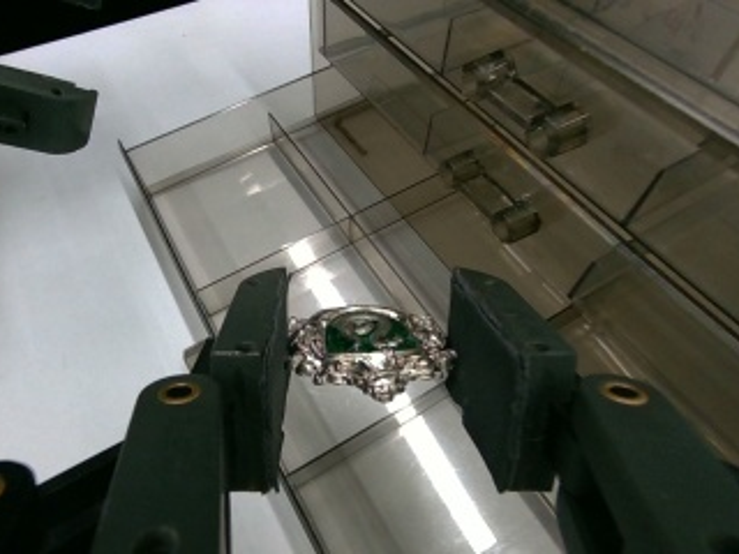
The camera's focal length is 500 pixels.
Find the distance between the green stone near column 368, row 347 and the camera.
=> 9.0 cm
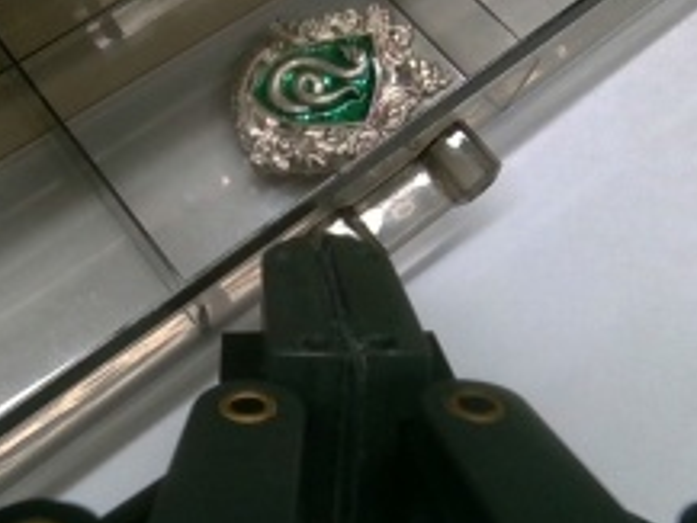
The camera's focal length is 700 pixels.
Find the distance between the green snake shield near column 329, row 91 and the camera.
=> 13.7 cm
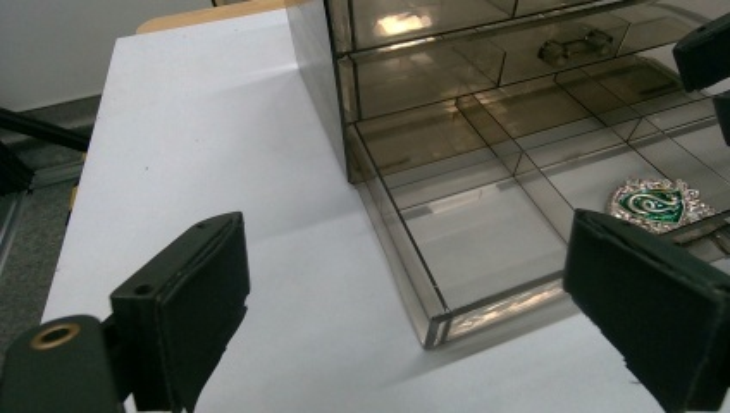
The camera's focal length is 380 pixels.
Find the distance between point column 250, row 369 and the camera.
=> 14.0 cm
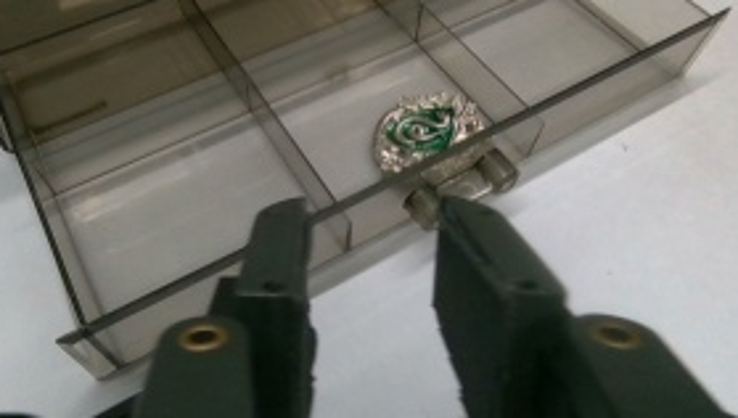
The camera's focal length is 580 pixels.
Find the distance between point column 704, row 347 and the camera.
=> 16.5 cm
